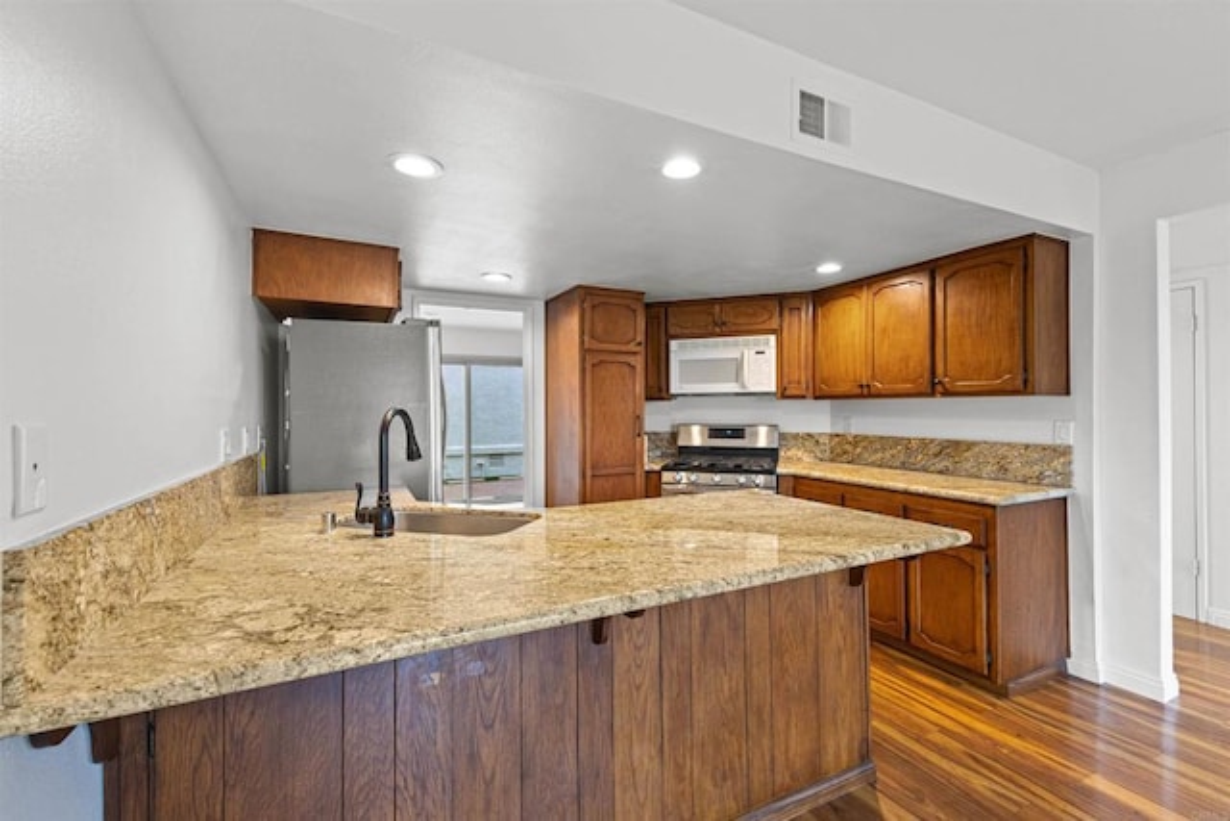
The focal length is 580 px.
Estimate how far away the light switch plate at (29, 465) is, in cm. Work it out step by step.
Edge pixels: (28, 425), (28, 515)
Actual span ≈ 11.7 cm
Apparent span = 515 - 425 = 90 px
Distance from the camera = focal length · actual span / apparent span = 580 · 11.7 / 90 = 75.4 cm
